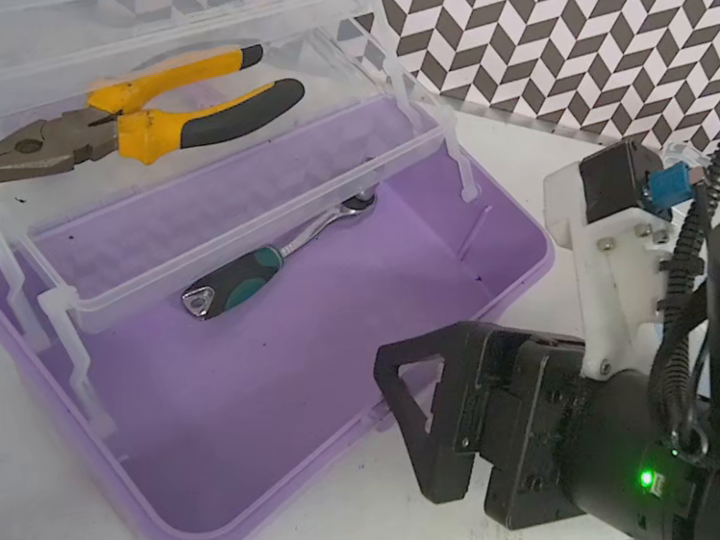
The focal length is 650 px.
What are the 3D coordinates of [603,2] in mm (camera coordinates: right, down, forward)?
(213, -217, 526)

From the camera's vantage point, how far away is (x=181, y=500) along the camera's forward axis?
1.108ft

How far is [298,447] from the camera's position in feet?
1.207

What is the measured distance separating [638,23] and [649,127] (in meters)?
0.128

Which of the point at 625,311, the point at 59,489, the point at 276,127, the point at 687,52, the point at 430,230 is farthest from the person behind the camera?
the point at 687,52

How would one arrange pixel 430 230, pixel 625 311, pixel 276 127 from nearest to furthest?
pixel 625 311, pixel 276 127, pixel 430 230

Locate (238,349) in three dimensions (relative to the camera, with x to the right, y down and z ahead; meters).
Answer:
(-0.067, 0.043, 0.388)

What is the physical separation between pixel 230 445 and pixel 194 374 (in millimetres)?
43

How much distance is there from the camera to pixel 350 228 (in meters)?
0.466

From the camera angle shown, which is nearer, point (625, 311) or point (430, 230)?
point (625, 311)

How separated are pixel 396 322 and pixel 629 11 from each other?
34.1cm

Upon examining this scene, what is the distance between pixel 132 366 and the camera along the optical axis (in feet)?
1.200

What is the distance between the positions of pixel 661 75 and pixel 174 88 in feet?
1.513

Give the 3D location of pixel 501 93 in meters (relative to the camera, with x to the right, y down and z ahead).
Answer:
(0.138, -0.157, 0.592)

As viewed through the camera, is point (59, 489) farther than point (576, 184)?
Yes

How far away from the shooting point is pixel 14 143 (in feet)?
1.034

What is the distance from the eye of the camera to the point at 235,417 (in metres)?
0.367

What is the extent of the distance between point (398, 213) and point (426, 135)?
8.5 centimetres

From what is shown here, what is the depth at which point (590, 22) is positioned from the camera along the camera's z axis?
0.540 metres

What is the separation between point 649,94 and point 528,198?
19.1cm

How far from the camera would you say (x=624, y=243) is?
0.250 metres

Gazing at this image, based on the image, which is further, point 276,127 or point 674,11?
point 674,11

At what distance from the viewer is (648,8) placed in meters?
0.533
